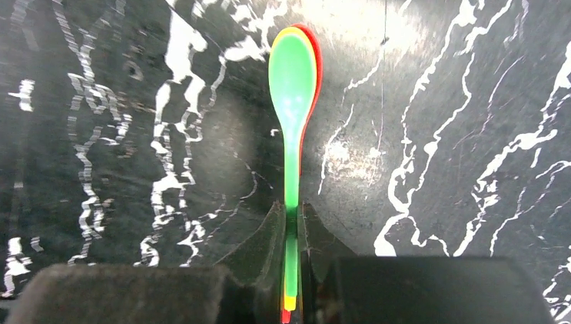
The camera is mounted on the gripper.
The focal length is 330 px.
Guess how far pixel column 457, row 98 is from the lens.
(A) 17 cm
(B) 31 cm
-> A
What's the distance from my viewpoint to pixel column 23, row 235?
(A) 20 cm
(B) 36 cm
-> A
In terms of distance from the camera, does pixel column 134, row 194 exceed pixel column 193, row 6?
(A) No
(B) Yes
-> B
Pixel column 73, row 108 is less than 10 cm from camera, true?
(A) No
(B) Yes
-> A
Depth estimate for pixel column 509, row 151, please.
(A) 9 cm
(B) 40 cm
(C) 18 cm
-> C
